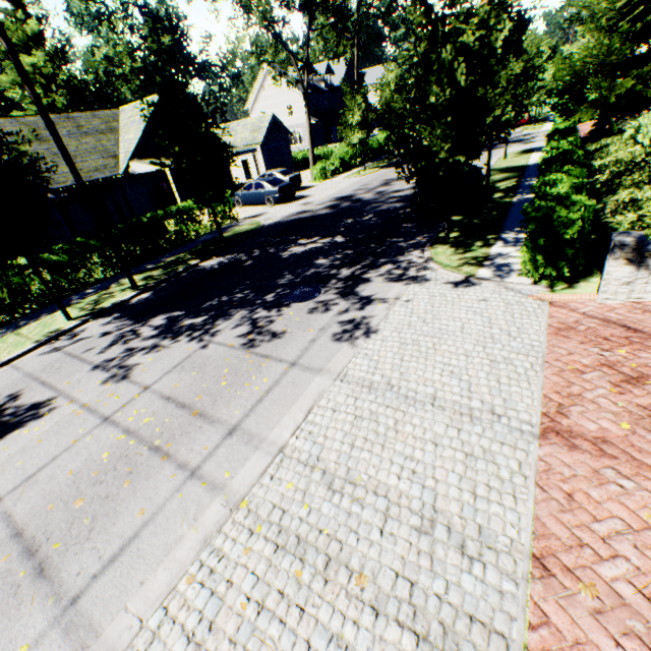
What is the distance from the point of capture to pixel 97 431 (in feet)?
20.0

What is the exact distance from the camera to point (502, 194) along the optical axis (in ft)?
47.4

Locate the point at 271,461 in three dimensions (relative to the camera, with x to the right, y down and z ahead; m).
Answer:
(-0.82, 2.04, 4.89)

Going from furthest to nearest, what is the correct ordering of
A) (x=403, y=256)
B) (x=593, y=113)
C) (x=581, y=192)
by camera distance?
(x=593, y=113), (x=403, y=256), (x=581, y=192)

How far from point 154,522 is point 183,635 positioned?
1.47m

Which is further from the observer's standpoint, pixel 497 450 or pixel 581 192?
pixel 581 192

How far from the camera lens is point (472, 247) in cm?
1014

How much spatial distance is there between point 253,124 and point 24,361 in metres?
33.8

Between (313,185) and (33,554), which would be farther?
(313,185)

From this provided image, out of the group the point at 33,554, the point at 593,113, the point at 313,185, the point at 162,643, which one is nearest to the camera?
the point at 162,643

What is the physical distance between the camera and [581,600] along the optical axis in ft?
9.86

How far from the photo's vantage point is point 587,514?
141 inches

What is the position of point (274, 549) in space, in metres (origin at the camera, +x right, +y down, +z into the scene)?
(-0.60, 2.64, 3.82)

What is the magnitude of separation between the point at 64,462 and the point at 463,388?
690 cm

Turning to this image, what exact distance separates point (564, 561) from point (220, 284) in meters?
10.8

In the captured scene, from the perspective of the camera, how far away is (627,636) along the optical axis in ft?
8.99

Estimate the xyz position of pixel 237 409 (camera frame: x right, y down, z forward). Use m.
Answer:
(-1.61, 1.54, 5.96)

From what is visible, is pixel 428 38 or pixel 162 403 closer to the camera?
pixel 162 403

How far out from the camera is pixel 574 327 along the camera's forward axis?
20.4 feet

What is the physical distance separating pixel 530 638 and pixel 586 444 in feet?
7.90

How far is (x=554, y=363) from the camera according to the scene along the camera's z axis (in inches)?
220

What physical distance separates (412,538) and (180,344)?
6.89 m

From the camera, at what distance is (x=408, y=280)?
361 inches
